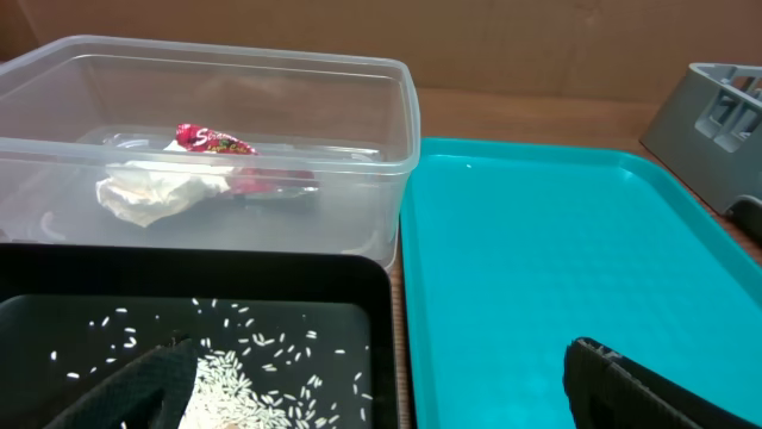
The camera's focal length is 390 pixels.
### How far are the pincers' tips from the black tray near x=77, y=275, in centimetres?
About 25.3 centimetres.

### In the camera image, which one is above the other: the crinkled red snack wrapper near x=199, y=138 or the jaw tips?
In the camera image, the crinkled red snack wrapper near x=199, y=138 is above the jaw tips.

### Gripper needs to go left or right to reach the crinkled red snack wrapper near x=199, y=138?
Looks like left.

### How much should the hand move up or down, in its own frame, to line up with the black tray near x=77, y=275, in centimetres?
Move 7.4 centimetres down.

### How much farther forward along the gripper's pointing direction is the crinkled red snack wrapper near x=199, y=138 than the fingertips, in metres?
Approximately 0.257 metres.

